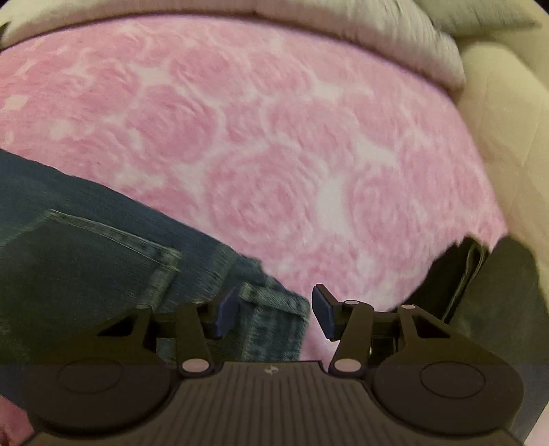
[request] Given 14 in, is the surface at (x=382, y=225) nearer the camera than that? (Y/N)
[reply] Y
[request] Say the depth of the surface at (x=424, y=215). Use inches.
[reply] 11.1
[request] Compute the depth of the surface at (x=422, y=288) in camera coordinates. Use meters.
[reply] 0.242
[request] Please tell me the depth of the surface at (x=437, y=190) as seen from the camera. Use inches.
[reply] 12.2
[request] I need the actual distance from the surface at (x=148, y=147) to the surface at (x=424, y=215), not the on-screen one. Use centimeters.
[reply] 33.2
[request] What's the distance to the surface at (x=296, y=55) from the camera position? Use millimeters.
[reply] 355
